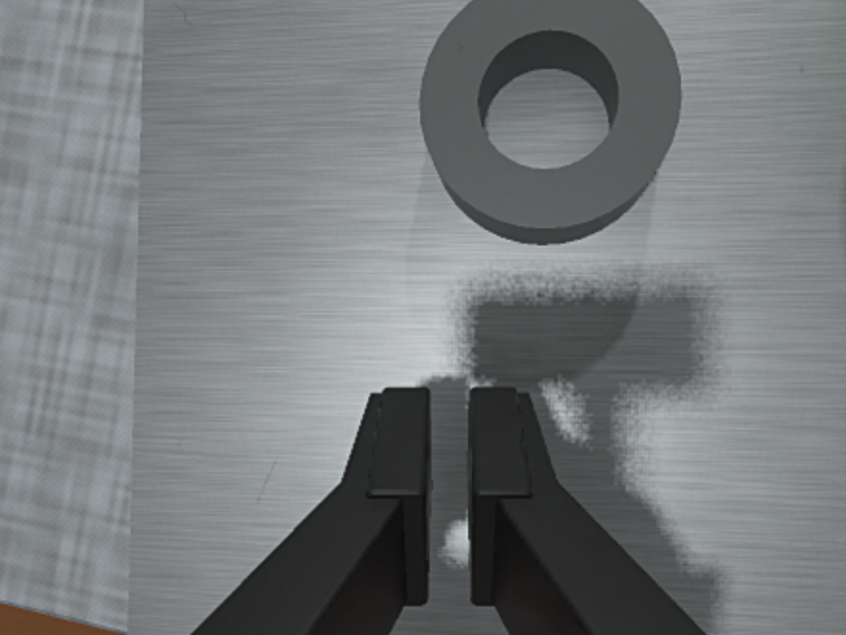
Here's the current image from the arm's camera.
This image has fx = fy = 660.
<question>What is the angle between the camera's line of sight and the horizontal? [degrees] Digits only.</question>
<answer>79</answer>
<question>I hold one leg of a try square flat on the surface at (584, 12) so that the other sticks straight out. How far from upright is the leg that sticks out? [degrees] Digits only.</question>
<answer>0</answer>
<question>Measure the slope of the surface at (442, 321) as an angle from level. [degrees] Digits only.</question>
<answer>0</answer>
